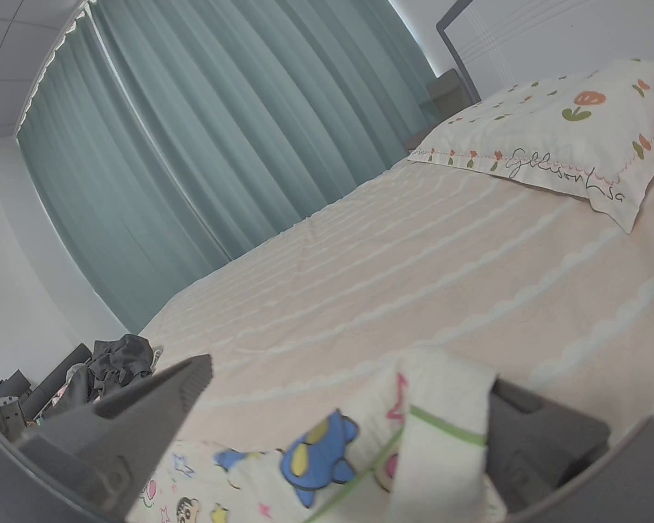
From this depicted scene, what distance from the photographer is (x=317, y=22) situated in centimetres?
92.3

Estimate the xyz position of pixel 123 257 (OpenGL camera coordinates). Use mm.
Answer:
(-1704, -5, -1615)

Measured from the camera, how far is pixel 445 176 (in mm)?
519

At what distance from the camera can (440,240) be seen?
343 millimetres

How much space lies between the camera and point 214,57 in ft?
3.243

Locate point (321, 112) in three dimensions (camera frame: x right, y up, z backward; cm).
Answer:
(-2.0, 80.3, -115.5)

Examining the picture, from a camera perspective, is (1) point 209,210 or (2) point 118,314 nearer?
(1) point 209,210

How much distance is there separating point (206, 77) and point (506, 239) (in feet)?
5.198

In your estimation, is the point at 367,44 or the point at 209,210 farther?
the point at 209,210

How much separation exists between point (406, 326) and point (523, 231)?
0.613 ft

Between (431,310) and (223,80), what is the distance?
151.0cm

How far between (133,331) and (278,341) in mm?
2542

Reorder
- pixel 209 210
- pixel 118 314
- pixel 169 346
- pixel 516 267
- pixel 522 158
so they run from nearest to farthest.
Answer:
pixel 516 267 < pixel 522 158 < pixel 169 346 < pixel 209 210 < pixel 118 314

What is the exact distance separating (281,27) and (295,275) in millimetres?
1354

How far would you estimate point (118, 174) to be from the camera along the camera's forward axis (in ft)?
4.259

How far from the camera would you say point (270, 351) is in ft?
1.145

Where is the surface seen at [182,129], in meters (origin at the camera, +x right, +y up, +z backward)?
(-0.877, 0.796, -1.174)

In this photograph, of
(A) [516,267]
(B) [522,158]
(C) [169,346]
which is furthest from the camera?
(C) [169,346]

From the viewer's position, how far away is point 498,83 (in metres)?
0.607

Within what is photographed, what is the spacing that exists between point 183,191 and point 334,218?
1124mm

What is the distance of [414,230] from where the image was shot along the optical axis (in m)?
0.414

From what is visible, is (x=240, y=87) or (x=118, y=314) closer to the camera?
(x=240, y=87)

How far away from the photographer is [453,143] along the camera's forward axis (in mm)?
528
